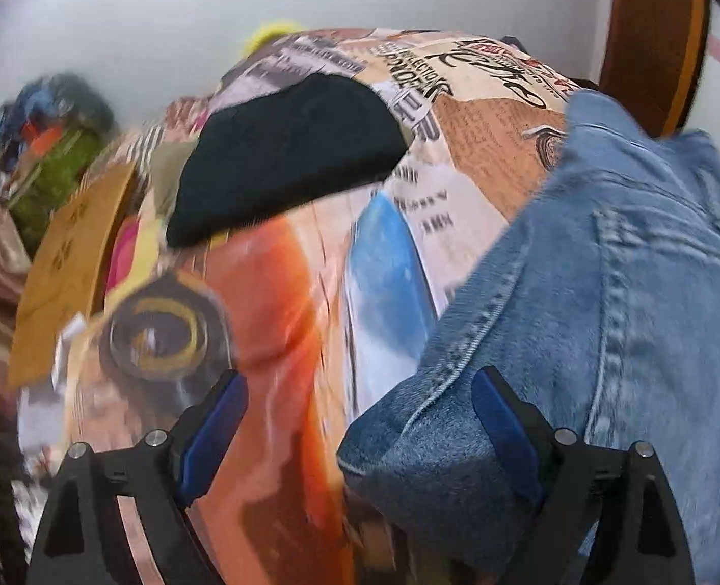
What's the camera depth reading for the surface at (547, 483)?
The surface at (547, 483) sits about 56 mm away.
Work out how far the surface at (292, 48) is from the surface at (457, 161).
About 521 mm, straight-line.
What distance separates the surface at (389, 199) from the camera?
Somewhere near 231 mm.
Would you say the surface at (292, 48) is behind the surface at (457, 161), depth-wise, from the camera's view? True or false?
true
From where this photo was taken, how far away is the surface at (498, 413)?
Around 86 mm.
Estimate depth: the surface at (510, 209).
About 196 mm.
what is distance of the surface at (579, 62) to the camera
The depth is 1304 mm.
